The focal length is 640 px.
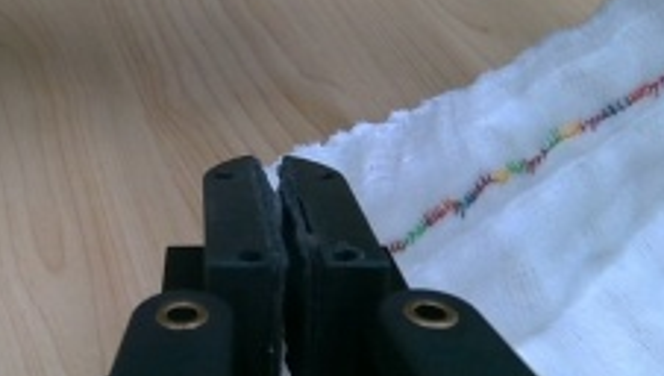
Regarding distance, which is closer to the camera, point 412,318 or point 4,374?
point 412,318

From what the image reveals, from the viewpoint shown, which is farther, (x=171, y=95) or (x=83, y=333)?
(x=171, y=95)

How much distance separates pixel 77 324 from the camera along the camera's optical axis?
0.180m

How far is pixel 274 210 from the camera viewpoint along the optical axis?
3.85 inches

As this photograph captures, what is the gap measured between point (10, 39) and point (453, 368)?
0.231 meters

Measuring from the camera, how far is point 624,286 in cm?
24.9

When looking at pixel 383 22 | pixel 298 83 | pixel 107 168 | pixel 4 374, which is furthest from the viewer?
pixel 383 22

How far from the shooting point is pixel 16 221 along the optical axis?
19.1 centimetres

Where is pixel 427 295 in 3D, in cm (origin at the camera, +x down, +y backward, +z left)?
(1.2, -7.5, -1.0)

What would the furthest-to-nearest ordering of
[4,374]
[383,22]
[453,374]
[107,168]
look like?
[383,22] > [107,168] > [4,374] > [453,374]

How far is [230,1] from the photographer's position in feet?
0.936

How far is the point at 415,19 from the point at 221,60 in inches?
4.14

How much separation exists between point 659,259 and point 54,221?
0.218m

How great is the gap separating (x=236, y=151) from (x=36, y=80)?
8.1 centimetres

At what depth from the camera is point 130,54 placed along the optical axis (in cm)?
24.9

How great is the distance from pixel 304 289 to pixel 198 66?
19.2cm

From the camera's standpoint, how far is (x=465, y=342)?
0.222ft

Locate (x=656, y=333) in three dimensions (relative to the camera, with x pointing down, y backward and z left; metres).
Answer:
(0.049, -0.242, -0.109)

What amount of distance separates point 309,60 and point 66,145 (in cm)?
11.3

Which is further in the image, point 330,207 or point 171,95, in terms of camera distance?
point 171,95

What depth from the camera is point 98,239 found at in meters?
0.198

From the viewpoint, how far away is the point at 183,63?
25.5cm

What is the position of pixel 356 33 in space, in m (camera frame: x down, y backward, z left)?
(-0.071, -0.298, -0.011)
